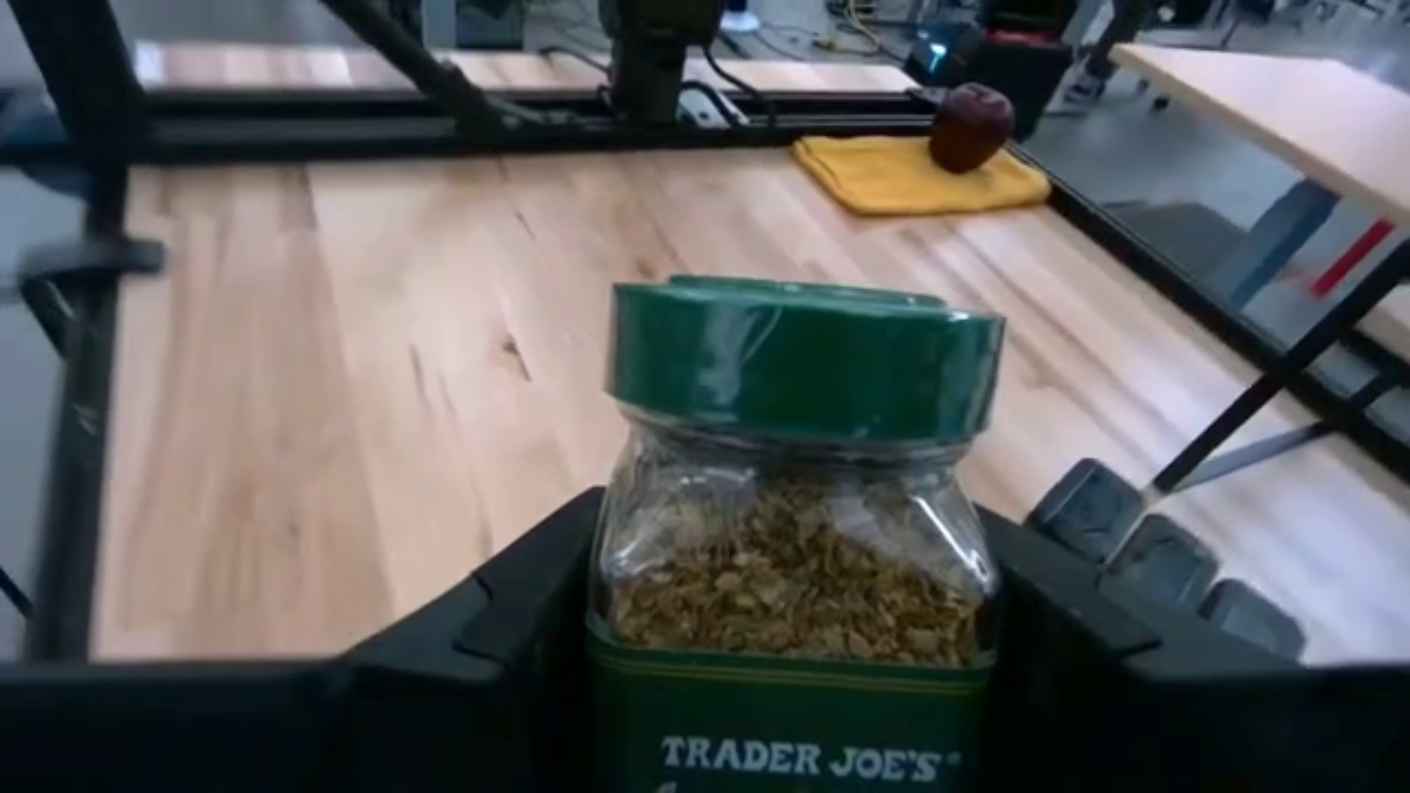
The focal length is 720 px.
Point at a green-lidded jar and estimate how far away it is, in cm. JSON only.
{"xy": [796, 631], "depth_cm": 6.8}
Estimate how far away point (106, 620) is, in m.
0.259
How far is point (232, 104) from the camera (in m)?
0.489
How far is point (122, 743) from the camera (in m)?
0.036
